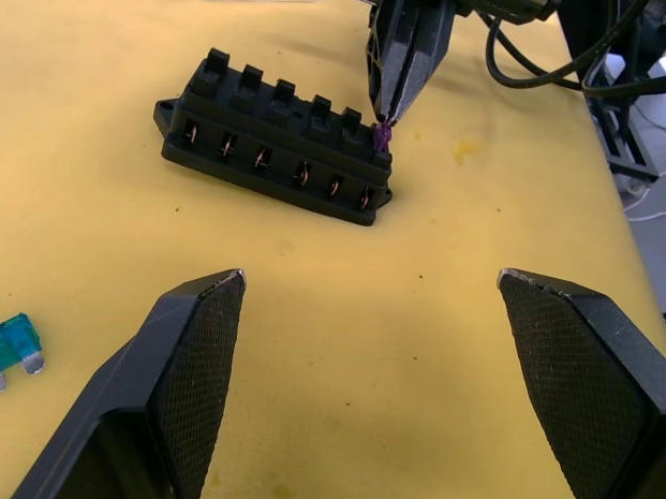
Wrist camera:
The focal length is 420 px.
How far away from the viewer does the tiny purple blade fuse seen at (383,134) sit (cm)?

17.2 cm.

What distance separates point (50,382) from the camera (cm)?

11.5 cm.

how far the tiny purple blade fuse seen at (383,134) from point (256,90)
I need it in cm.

5.3 cm.

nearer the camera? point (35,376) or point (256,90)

Point (35,376).

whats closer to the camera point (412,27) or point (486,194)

Point (412,27).

